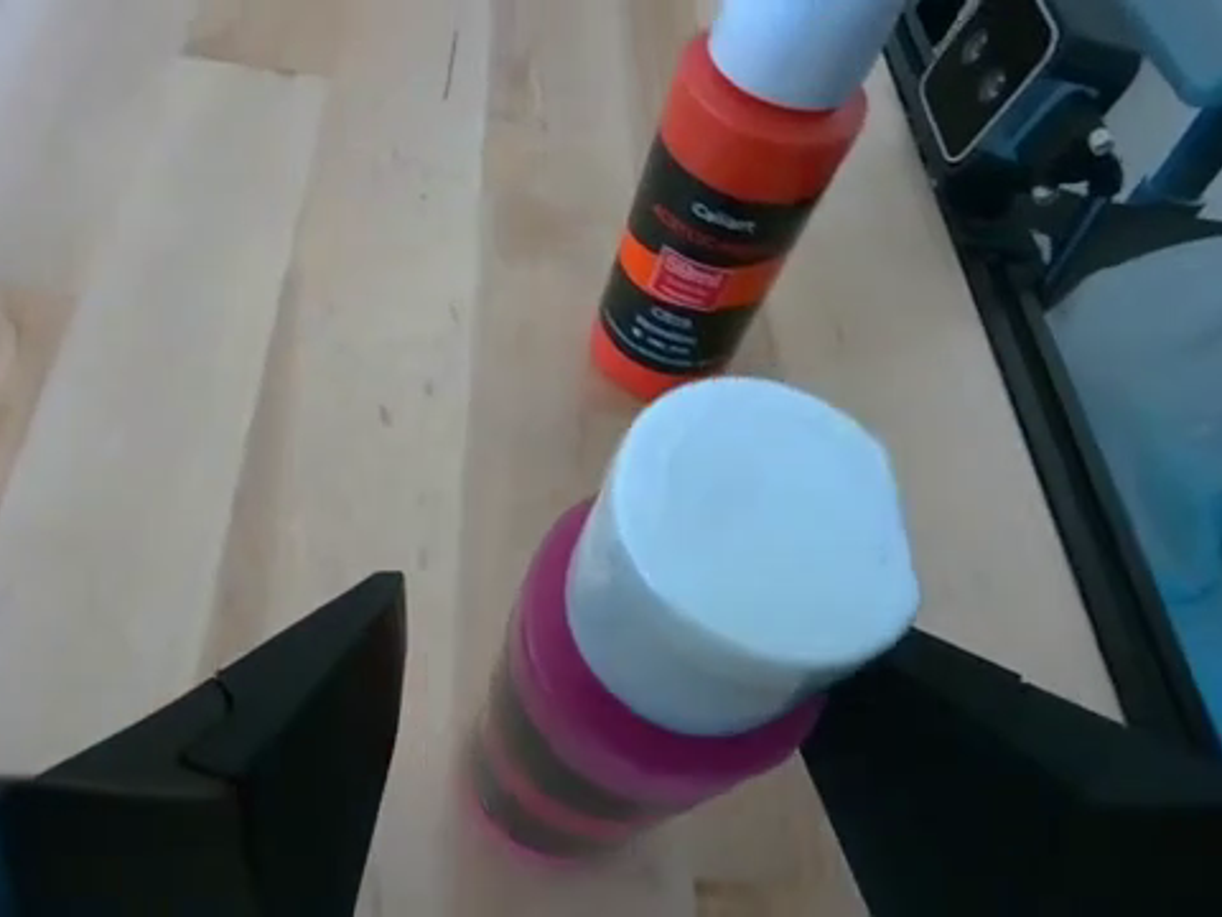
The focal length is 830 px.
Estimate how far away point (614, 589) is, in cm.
7.5
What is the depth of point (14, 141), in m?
0.210
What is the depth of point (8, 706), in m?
0.142
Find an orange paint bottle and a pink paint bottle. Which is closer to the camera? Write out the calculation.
Orange paint bottle: pixel (767, 98), depth: about 13.0 cm
Pink paint bottle: pixel (721, 584), depth: about 7.1 cm
Depths: 7.1 < 13.0
Answer: pink paint bottle
